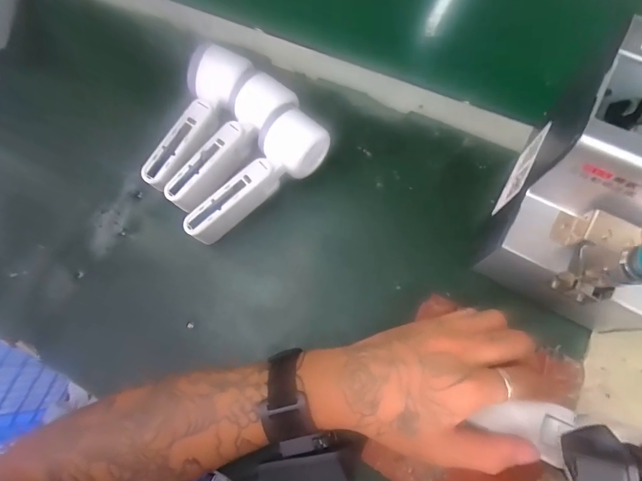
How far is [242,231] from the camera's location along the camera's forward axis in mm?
366

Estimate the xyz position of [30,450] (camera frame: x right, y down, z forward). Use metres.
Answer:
(-0.211, 0.153, 0.264)

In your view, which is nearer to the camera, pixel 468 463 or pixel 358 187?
pixel 468 463

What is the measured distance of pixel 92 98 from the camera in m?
0.722

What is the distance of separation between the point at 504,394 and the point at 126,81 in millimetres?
920

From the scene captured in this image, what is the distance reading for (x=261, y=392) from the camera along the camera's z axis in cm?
26.3

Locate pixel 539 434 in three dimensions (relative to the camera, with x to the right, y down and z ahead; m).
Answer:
(0.152, 0.135, 0.252)

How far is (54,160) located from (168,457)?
0.632 metres

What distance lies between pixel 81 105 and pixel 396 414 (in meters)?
0.784

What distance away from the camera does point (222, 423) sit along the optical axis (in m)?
0.258

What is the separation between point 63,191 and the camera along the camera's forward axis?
711 millimetres

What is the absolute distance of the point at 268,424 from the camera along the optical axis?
256 mm

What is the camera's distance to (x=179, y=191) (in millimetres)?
351

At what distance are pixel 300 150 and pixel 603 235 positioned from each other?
0.835ft

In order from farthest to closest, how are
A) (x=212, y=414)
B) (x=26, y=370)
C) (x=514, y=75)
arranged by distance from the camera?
(x=514, y=75)
(x=26, y=370)
(x=212, y=414)

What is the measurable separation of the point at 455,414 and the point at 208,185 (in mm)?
291

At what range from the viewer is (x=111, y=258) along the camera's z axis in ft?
1.243

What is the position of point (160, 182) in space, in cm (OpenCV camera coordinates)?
(-16.1, -5.9, 36.3)

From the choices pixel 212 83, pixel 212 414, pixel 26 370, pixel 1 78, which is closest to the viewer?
pixel 212 414

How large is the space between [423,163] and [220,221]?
22.0cm

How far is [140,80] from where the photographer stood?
84.7cm

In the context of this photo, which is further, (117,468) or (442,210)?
(442,210)

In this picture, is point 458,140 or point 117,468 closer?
point 117,468
